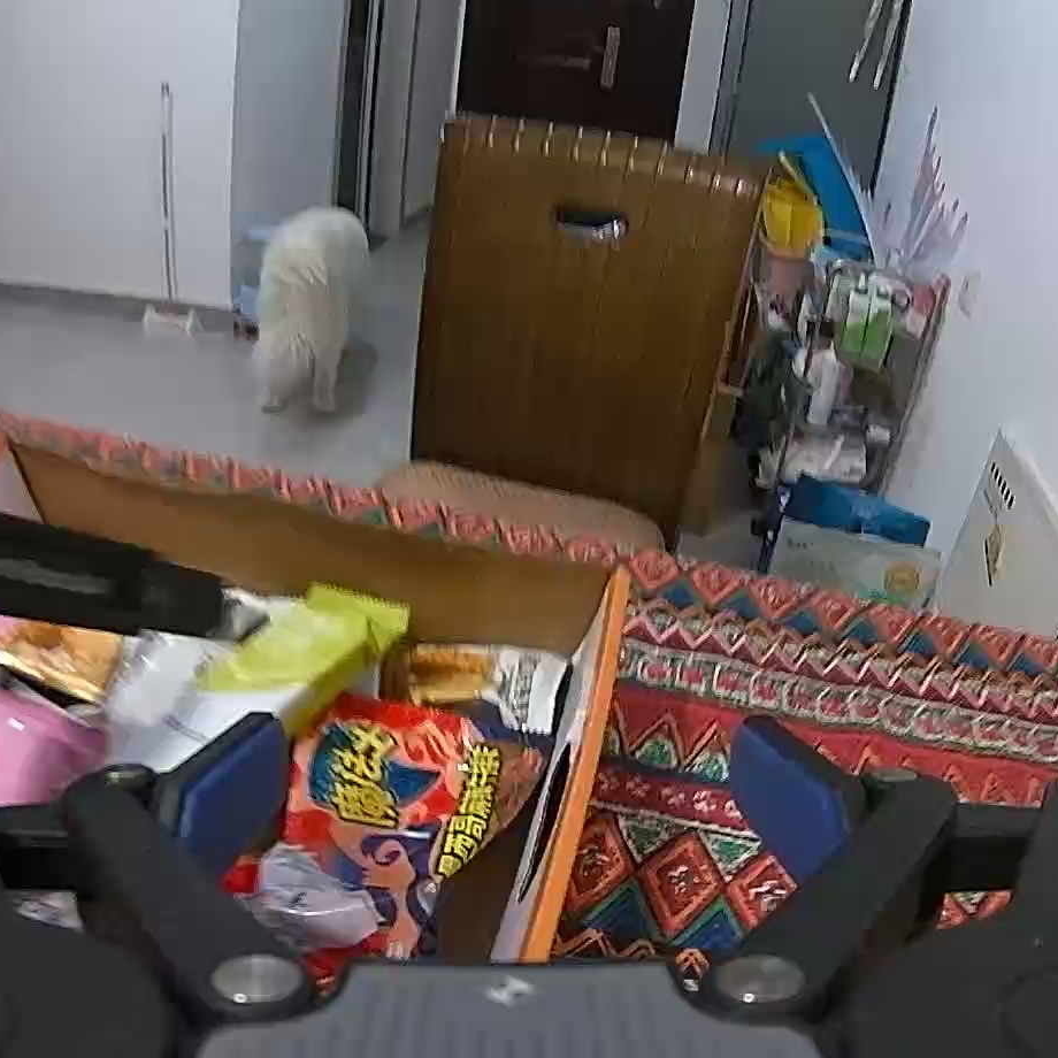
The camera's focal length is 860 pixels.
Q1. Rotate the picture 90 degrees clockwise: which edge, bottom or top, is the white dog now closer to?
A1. top

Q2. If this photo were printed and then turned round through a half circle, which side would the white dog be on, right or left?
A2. right

